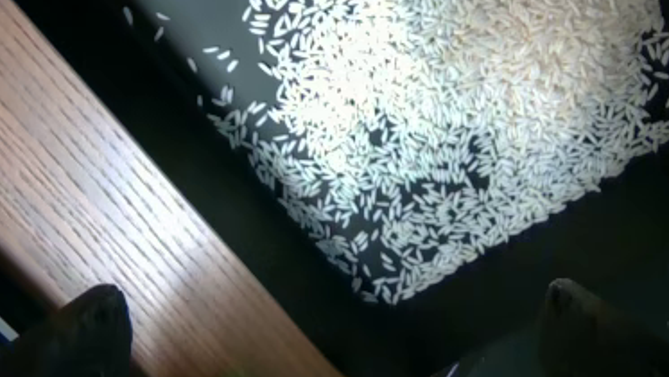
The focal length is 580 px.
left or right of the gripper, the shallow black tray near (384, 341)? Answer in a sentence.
To center on the shallow black tray near (384, 341), the arm must translate right.

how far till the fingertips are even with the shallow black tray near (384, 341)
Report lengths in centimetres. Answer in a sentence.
In the gripper's forward direction, the gap from the tips to the shallow black tray near (384, 341) measures 10.8 cm.

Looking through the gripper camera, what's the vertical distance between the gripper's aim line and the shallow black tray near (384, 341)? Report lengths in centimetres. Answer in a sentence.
The TCP, moving up or down in the tool frame to center on the shallow black tray near (384, 341), needs to go 12.6 cm down.

